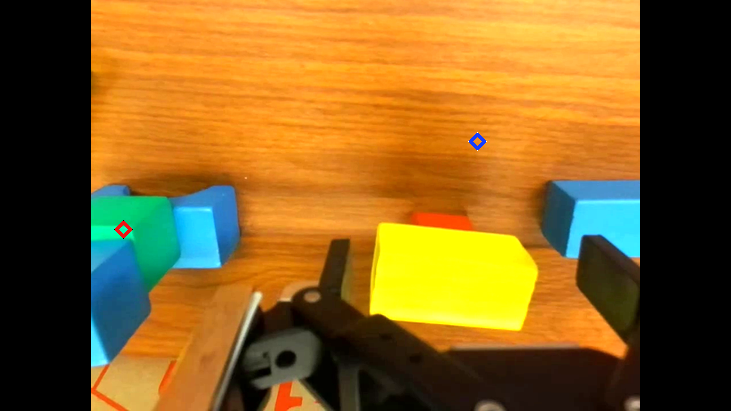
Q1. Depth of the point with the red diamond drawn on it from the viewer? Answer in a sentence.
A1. I'd say 15.1 cm.

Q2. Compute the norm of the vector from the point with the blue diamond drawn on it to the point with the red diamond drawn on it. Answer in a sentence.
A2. My estimate is 14.7 cm.

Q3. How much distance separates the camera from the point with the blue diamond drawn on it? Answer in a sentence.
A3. The point with the blue diamond drawn on it sits about 19.4 cm away.

